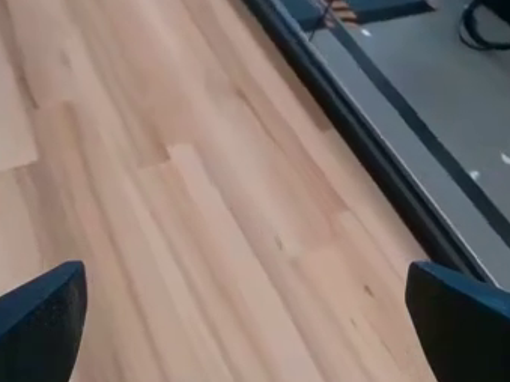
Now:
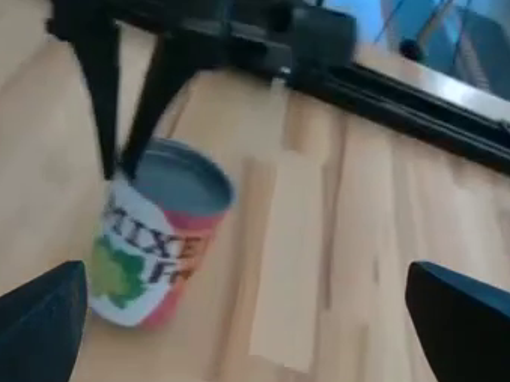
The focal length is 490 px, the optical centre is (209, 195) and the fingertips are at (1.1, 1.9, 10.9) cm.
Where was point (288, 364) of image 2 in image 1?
[18, 164]
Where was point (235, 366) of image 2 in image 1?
out of view
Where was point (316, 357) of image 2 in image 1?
[39, 146]
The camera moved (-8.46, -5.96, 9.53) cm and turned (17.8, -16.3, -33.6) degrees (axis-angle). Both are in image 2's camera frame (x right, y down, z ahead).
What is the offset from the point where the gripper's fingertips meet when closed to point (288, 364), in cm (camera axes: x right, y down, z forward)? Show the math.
In image 1: (18, 164)
Lens distortion: small
Without the rotation = (18, 164) rotated by (-17.8, 16.3, 33.6) degrees = (163, 251)
Shift in x = 163 - 288 = -125 px
Pixels from centre = 163 - 209 = -46 px
Depth = (focal length * move right - pixels from centre * move ahead) / shift = (490 * (-8.46) - (-46) * 9.53) / (-125) = (-4145.4 - (-438.38)) / (-125) = -3707.02 / (-125) = 29.7 cm
Right of the camera = (x - centre x) * depth / focal length = (288 - 209) * 29.7 / 490 = 4.8 cm
Down from the camera = (y - centre y) * depth / focal length = (364 - 195) * 29.7 / 490 = 10.2 cm
From the fingertips = (right, down, depth) - fingertips = (4.8, 10.2, 29.7) - (1.1, 1.9, 10.9) = (3.7, 8.3, 18.8) cm
Between the fingers? no
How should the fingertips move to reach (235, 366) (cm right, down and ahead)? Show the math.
In image 1: out of view, so can't triangulate
Depth by eye: about 28.7 cm
Right of the camera = (x - centre x) * depth / focal length = (235 - 209) * 28.7 / 490 = 1.5 cm
Down from the camera = (y - centre y) * depth / focal length = (366 - 195) * 28.7 / 490 = 10.0 cm
From the fingertips = (right, down, depth) - fingertips = (1.5, 10.0, 28.7) - (1.1, 1.9, 10.9) = (0.4, 8.1, 17.8) cm
Between the fingers? no
